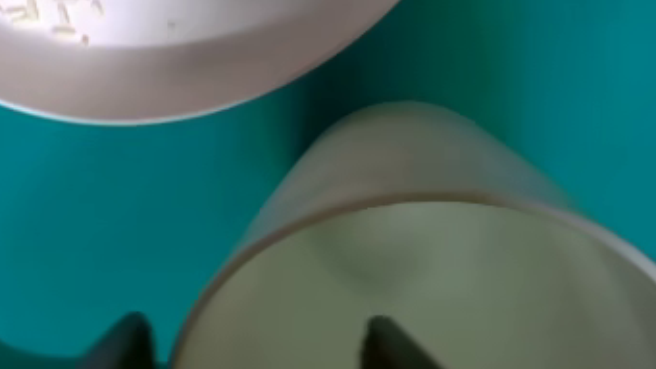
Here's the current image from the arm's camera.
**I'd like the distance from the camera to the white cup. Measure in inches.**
6.3 inches

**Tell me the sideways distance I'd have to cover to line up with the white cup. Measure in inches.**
1.6 inches to the right

